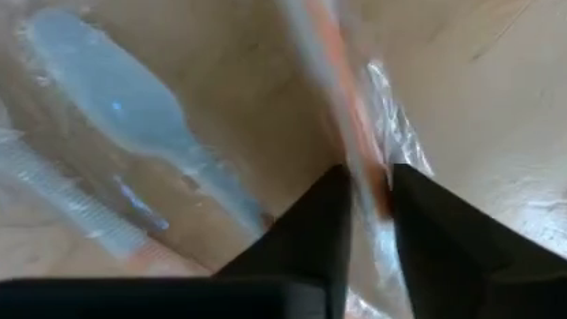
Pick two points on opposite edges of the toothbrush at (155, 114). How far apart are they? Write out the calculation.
True span ~ 1.4 cm
Opposite edges: (126, 149), (172, 95)
Span in pixels = sqrt((172 - 126)**2 + (149 - 95)**2) = 71 px
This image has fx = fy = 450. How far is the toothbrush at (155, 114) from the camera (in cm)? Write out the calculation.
Distance = focal length * true span / span in pixels = 450 * 1.4 / 71 = 8.9 cm
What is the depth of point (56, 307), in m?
0.035
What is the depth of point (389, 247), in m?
0.109
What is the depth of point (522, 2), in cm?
9.4
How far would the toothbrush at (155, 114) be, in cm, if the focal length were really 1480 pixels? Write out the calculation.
Distance = focal length * true span / span in pixels = 1480 * 1.4 / 71 = 29.2 cm
